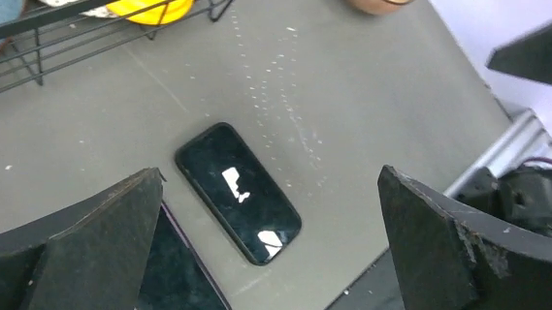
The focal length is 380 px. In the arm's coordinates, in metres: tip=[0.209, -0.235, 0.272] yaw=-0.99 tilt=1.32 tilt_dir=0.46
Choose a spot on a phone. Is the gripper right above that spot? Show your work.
Phone: pixel (223, 170)
Where the gripper would land: (160, 246)
Offset right in the image ≈ 0.056 m
Offset up in the image ≈ 0.080 m
Image right, in the arm's axes = (cos(yaw), sin(yaw)) = (cos(-0.99), sin(-0.99)) = (0.549, -0.836)
Image up, in the arm's axes = (-sin(yaw), cos(yaw)) = (0.836, 0.549)
Move = offset right × image right + offset up × image up = 0.056 × (0.549, -0.836) + 0.080 × (0.836, 0.549) = (0.098, -0.003) m
Goal = tip + move = (0.209, -0.235) + (0.098, -0.003) = (0.307, -0.238) m
Length of the move = √(0.098² + (-0.003)²) = 0.098 m
Lined up (within 0.02 m)? 0.098 ≥ 0.02, so no
